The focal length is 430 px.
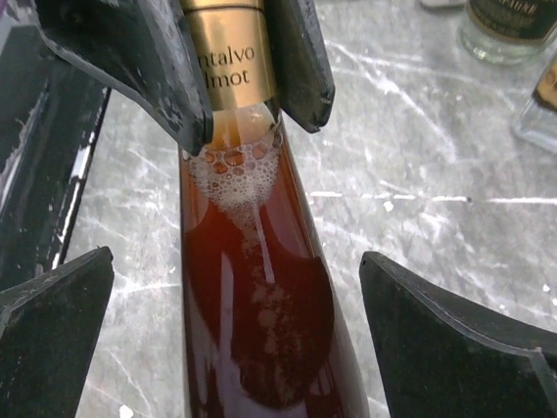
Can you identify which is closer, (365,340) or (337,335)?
(337,335)

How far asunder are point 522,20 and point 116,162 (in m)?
0.357

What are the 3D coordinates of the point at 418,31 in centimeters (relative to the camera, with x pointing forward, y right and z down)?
(42.2, 13.6, -17.3)

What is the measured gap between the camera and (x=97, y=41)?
0.127 meters

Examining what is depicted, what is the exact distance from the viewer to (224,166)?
0.370 ft

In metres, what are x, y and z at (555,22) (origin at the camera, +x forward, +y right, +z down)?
(0.351, 0.220, -0.149)

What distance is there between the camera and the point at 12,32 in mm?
434

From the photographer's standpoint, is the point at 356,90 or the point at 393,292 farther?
the point at 356,90

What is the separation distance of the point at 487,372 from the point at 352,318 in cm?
24.0

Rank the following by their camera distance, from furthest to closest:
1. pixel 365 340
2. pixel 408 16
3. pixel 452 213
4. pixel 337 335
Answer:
1. pixel 408 16
2. pixel 452 213
3. pixel 365 340
4. pixel 337 335

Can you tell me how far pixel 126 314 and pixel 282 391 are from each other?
8.61 inches

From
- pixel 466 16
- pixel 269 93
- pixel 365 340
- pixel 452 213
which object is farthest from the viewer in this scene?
pixel 466 16

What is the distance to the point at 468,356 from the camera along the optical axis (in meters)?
0.077

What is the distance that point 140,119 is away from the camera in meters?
0.386

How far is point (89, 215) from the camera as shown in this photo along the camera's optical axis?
345 mm

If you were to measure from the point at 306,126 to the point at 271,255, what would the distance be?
3.7 centimetres

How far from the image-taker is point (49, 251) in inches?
13.01

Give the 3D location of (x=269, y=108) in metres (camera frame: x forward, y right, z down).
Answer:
(0.114, -0.003, -0.027)

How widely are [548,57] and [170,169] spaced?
359mm

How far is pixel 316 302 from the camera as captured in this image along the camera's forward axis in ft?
0.431

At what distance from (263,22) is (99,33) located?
5.3cm

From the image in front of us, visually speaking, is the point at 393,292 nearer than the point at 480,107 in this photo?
Yes

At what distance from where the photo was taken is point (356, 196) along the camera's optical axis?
0.347m
